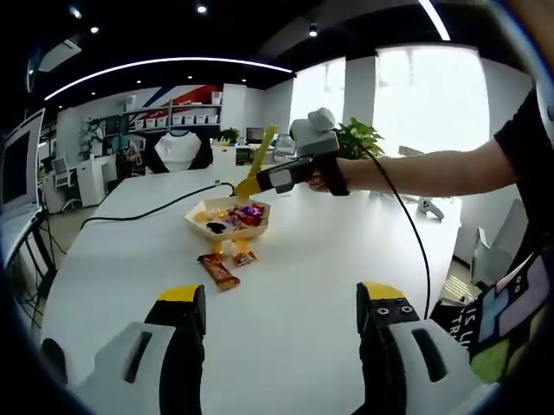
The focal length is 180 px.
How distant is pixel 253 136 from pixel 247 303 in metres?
3.305

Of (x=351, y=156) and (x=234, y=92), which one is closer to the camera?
(x=351, y=156)

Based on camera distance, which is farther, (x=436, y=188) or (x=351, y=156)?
(x=351, y=156)

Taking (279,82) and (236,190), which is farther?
(279,82)

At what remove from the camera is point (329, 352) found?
154 mm

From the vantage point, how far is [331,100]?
2.843 m

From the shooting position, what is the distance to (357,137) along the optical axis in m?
0.831

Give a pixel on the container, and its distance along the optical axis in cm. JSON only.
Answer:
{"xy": [227, 216], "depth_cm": 42.3}

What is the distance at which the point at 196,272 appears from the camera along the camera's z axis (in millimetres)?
261

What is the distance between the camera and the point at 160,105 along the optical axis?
11.375 ft

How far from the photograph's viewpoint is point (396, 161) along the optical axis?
24.5 cm

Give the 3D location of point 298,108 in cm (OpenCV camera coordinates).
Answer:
(35.0, -217.7, 366.3)

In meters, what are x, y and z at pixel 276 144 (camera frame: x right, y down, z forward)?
(-0.102, -1.028, 2.965)

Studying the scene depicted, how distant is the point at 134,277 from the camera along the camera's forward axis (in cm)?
21.1

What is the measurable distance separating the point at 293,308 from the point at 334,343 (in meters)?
0.077

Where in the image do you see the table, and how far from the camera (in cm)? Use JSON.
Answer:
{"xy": [294, 285], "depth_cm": 26.1}

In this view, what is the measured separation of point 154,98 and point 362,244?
5.528 metres

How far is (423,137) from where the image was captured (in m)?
1.642

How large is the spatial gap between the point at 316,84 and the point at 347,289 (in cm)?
387.0
